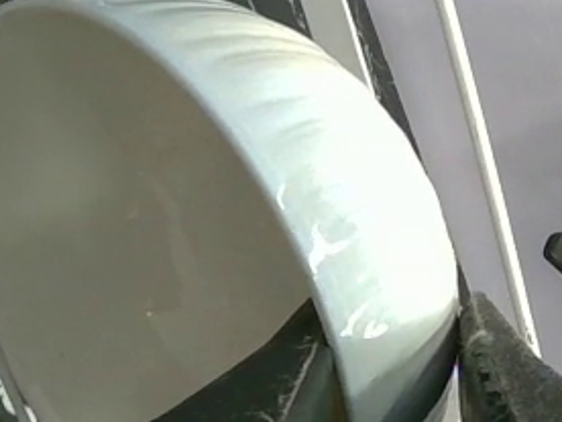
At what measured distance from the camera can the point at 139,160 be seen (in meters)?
0.177

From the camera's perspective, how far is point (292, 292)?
0.165 meters

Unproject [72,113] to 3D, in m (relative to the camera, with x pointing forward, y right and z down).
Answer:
(0.169, -0.041, -0.020)

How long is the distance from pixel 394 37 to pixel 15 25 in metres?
0.479

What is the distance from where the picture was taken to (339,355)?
0.110m

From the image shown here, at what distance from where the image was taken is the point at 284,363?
103mm

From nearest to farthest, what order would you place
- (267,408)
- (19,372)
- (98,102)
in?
(267,408)
(98,102)
(19,372)

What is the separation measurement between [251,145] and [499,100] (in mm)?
512

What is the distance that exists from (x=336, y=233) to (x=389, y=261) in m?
0.011

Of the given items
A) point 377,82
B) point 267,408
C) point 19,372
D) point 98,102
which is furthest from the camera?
point 377,82

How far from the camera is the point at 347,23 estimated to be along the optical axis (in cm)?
23.9

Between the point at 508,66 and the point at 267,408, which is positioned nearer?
the point at 267,408

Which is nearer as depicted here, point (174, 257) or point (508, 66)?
point (174, 257)

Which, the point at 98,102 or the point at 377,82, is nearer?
the point at 98,102

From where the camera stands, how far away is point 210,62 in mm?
119

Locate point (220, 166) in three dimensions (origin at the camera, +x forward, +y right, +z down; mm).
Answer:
(165, -12, -9)

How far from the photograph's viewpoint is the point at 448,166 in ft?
2.045

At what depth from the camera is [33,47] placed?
0.154 m

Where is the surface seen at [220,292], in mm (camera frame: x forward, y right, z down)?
(181, -13, 18)

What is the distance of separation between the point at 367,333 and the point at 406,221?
0.020m

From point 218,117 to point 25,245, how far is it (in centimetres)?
9.1

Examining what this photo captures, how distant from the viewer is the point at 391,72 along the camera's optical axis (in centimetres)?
60.7

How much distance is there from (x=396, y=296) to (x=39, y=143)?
0.300ft
